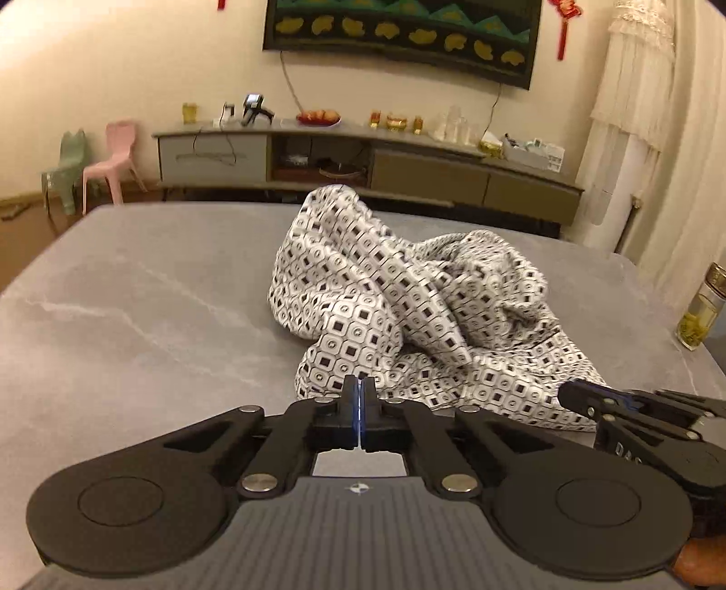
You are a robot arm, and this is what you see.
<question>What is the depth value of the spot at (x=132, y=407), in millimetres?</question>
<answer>The spot at (x=132, y=407) sits about 249 millimetres away.</answer>
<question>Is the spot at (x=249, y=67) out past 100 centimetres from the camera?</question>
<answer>Yes</answer>
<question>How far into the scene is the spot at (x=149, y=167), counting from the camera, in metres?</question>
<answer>It's about 1.763 metres away.</answer>
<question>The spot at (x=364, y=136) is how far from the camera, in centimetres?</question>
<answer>About 146.2 centimetres.</answer>
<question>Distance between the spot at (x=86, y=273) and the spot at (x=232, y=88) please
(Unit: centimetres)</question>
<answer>I'd say 166.9 centimetres.</answer>
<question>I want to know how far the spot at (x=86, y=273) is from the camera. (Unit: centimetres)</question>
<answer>Around 38.4 centimetres.</answer>
